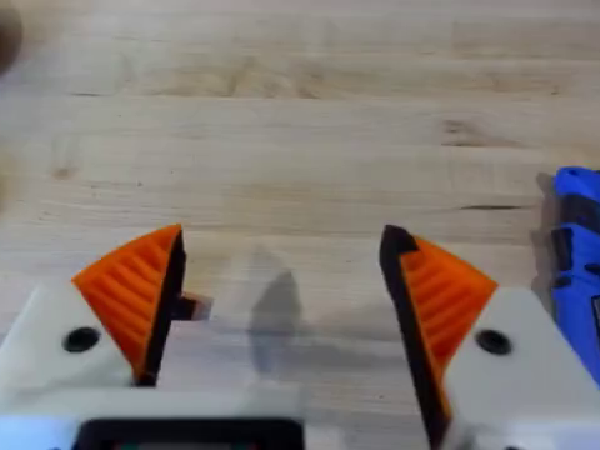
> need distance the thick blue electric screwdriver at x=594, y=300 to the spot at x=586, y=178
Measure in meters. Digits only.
0.101
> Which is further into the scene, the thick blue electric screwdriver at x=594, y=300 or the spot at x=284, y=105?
spot at x=284, y=105
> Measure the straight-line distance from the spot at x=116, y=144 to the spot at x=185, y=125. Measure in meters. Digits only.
0.070
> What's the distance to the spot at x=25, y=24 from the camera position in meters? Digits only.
0.470
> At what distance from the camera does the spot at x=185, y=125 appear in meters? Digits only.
0.441
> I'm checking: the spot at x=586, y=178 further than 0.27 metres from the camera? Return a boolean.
true
